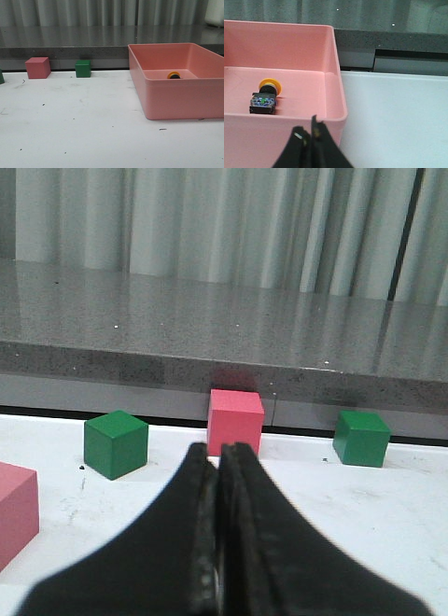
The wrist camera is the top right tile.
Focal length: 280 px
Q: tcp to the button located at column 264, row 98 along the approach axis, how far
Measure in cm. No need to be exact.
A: 29 cm from the fingertips.
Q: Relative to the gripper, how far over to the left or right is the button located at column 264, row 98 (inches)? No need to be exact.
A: 3 in to the left, approximately.
